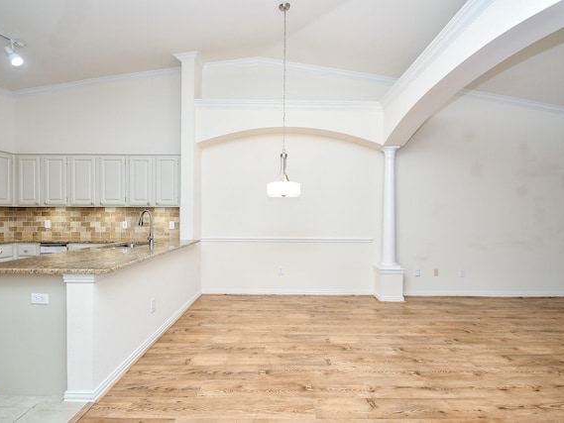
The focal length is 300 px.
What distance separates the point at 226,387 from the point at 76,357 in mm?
1099

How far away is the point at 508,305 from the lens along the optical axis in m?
4.45

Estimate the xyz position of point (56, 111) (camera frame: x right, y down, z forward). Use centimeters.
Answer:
(-370, -165, 511)

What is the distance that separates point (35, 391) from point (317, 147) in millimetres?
4350

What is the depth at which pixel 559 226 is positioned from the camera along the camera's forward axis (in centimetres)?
491

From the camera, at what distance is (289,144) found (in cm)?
501

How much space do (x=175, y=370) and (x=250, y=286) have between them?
242cm

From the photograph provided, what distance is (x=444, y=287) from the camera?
495cm

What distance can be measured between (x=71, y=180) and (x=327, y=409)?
491 centimetres

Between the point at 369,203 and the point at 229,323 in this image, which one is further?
the point at 369,203

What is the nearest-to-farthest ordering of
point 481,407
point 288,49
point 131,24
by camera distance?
point 481,407
point 131,24
point 288,49

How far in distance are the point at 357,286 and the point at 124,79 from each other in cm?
513

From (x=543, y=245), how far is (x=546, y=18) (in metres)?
4.29

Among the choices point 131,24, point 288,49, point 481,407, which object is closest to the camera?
point 481,407

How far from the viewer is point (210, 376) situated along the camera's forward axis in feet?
8.33

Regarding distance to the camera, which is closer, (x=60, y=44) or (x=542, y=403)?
(x=542, y=403)

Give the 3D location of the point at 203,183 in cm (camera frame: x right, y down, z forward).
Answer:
(-128, -46, 504)

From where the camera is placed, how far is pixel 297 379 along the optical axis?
2.49m

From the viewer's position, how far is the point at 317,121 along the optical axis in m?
4.66

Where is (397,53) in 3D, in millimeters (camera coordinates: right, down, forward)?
(1681, -2278, 4357)

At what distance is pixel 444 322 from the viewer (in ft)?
12.3

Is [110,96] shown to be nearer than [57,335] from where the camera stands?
No

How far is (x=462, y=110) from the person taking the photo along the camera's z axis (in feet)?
16.0
